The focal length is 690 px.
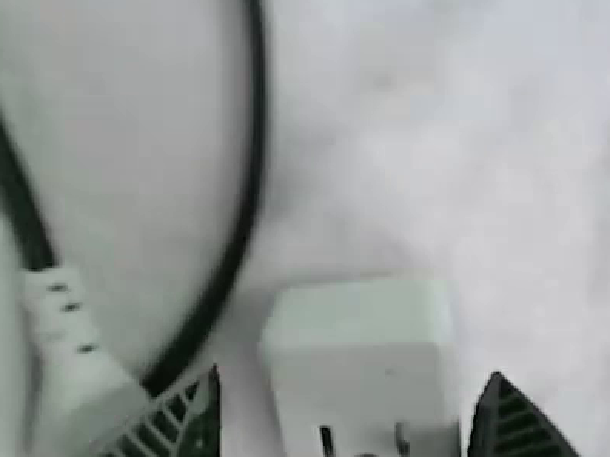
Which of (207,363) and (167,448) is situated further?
(207,363)

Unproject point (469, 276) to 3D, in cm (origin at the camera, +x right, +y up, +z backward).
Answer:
(3.0, -0.9, -12.9)

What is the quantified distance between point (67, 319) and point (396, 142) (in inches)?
2.54

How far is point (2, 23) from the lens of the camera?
11.1cm

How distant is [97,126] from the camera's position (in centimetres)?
11.8

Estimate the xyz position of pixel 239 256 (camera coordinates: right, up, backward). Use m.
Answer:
(-0.012, -0.005, -0.125)

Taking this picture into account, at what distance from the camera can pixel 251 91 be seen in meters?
0.117

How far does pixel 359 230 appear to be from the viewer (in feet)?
0.411

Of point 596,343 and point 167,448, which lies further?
point 596,343

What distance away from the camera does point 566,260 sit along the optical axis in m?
0.130

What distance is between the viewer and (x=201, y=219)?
0.123 meters

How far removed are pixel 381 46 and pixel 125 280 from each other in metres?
0.060

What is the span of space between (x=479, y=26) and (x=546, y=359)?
6.3 cm

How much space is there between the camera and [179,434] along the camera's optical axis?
4.09 inches

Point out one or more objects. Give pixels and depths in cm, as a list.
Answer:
- pale plug boot (60, 328): 11.6 cm
- white socket cube (362, 422): 11.4 cm

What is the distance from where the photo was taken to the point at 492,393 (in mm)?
116
